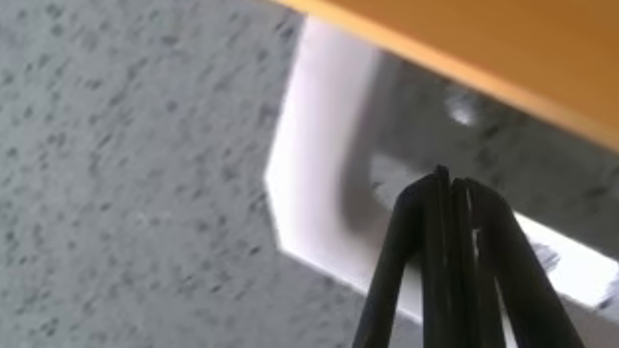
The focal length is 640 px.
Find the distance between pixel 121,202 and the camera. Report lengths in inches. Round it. 8 in.
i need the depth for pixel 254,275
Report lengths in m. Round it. 0.19 m.
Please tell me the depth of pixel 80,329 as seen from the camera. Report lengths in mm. 232 mm.
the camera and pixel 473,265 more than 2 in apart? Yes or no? Yes.
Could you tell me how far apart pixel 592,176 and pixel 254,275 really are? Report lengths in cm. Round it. 10 cm.
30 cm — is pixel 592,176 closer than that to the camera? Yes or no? Yes.
